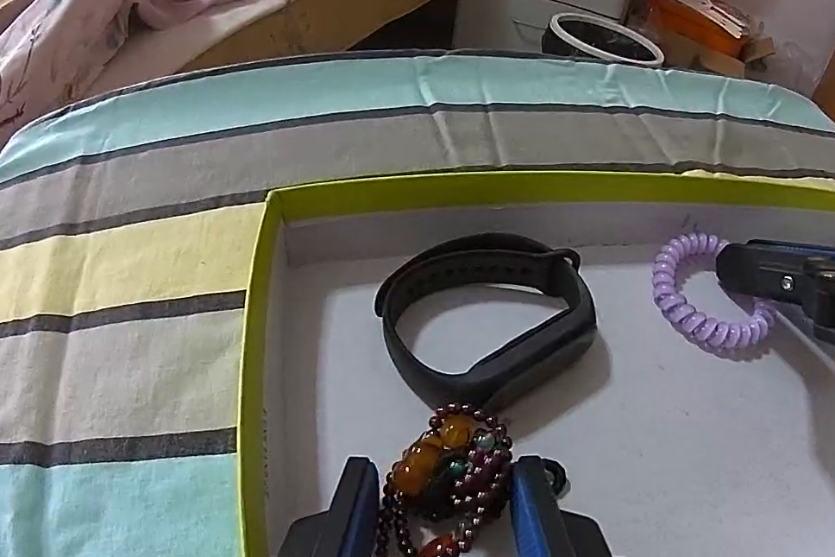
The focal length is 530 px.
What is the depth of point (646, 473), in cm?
14.2
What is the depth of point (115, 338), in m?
0.151
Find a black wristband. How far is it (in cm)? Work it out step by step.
Pixel: (486, 258)
Edge pixels: (389, 352), (588, 287)
Span in the image = √((588 − 389)² + (352 − 287)²) = 209 px
True span ≈ 6.2 cm
Distance = focal length × true span ÷ span in the image = 530 × 6.2 ÷ 209 = 15.7 cm
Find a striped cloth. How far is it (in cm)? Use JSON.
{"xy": [59, 449], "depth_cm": 12.5}
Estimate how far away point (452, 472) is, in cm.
11.9
